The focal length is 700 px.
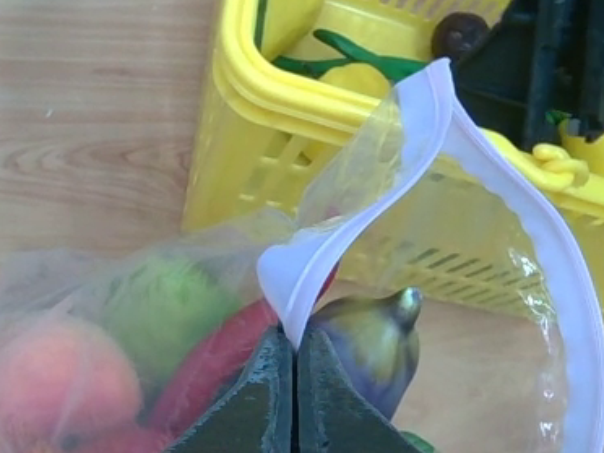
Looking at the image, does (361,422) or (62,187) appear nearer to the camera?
(361,422)

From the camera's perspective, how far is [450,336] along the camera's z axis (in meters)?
0.531

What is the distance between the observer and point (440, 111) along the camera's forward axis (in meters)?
0.188

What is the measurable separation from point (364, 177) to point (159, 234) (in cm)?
30.8

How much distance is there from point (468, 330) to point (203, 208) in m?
0.245

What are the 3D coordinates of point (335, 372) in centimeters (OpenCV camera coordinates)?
(0.6, 2.4, 11.6)

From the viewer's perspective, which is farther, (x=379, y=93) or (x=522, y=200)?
(x=379, y=93)

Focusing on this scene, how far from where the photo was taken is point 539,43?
317 mm

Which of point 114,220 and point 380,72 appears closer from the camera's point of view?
point 114,220

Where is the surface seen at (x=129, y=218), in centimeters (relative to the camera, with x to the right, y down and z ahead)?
(-11.6, -0.5, 47.3)

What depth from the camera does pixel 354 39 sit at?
0.598 meters

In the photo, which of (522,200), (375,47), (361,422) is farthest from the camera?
(375,47)

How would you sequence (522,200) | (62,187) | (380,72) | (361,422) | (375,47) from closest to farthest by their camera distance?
(361,422) → (522,200) → (62,187) → (380,72) → (375,47)

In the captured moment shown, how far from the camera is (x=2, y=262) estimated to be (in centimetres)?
43.1

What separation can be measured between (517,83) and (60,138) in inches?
11.71

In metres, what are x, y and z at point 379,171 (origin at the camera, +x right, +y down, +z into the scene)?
(0.020, -0.014, 0.187)

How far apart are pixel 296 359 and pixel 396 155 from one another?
8.0 cm

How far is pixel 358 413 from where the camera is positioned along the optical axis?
0.098 m

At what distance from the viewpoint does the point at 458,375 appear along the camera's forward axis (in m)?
0.521

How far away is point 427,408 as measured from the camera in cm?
50.2

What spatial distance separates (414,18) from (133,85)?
258 millimetres

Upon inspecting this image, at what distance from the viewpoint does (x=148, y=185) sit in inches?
19.15

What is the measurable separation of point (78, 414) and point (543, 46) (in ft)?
0.829
